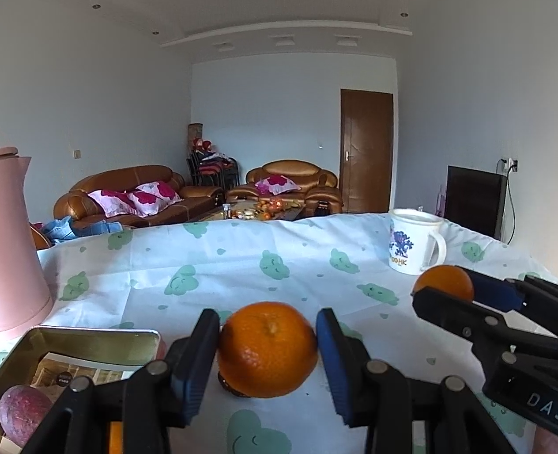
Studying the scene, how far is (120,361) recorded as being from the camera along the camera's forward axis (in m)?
0.19

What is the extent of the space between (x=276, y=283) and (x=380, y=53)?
4651mm

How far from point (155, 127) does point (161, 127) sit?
0.15m

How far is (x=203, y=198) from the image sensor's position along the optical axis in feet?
10.90

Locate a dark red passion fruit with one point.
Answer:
(23, 413)

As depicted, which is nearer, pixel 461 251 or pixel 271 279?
pixel 271 279

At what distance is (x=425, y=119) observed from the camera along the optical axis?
277.3cm

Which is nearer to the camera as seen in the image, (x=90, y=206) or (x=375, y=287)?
(x=375, y=287)

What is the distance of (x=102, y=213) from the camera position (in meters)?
2.07

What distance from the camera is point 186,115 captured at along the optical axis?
4.28m

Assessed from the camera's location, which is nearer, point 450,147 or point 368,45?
point 450,147

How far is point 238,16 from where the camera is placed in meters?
2.78

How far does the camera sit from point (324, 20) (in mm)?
2873

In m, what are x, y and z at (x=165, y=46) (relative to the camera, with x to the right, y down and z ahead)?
(-1.711, -2.853, 3.248)

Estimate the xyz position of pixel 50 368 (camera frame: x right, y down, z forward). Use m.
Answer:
(-0.222, 0.132, 0.162)

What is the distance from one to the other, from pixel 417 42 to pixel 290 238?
143.72 inches

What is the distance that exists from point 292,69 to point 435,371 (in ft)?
15.39

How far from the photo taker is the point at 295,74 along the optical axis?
3.99m
